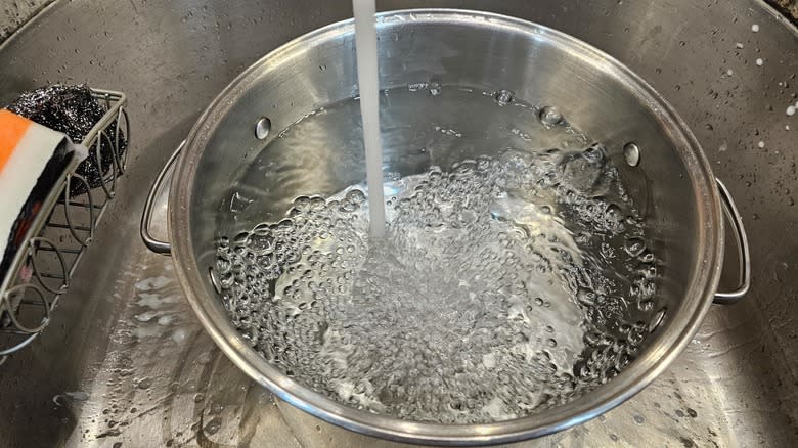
The depth of the pot handle located at (741,249) is 40.2 centimeters.
